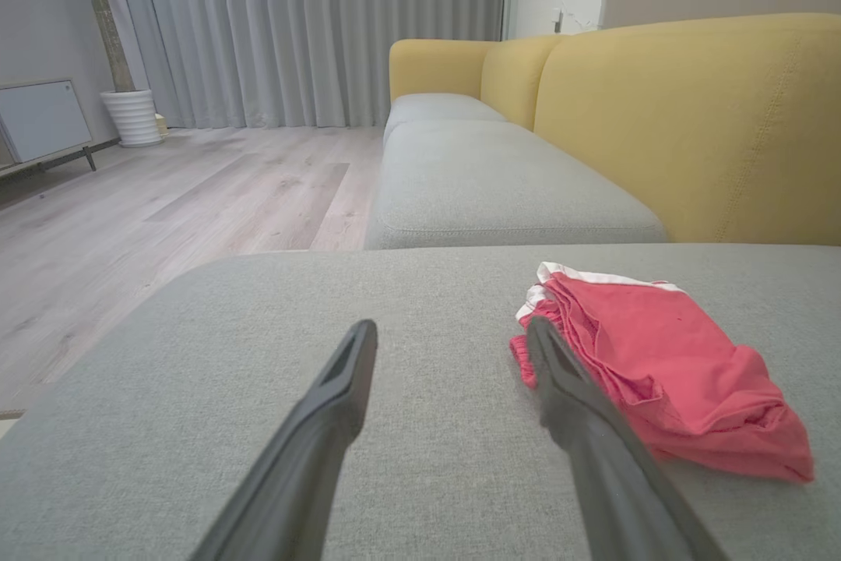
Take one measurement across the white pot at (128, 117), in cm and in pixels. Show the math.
Actual size ≈ 28.0 cm
Edges: (113, 121), (154, 112)
Size in pixels = √((154 - 113)² + (121 - 112)²) = 42 px
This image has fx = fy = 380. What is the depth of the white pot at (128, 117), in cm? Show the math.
Depth = focal length · actual size / size in pixels = 380 · 28.0 / 42 = 253.3 cm
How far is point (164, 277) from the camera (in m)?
1.136
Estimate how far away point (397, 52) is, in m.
2.528
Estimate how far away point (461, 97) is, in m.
2.386
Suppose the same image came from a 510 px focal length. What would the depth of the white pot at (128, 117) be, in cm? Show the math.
Depth = focal length · actual size / size in pixels = 510 · 28.0 / 42 = 340.0 cm
